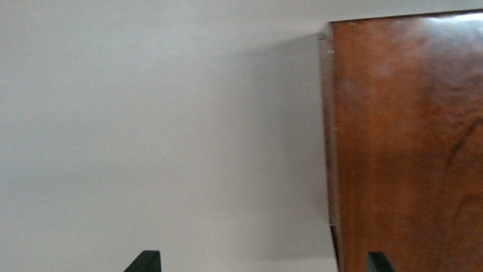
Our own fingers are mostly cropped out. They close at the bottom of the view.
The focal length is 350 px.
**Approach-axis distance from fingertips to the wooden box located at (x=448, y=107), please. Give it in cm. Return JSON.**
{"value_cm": 22.0}

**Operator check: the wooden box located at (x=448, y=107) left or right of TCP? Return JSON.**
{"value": "right"}

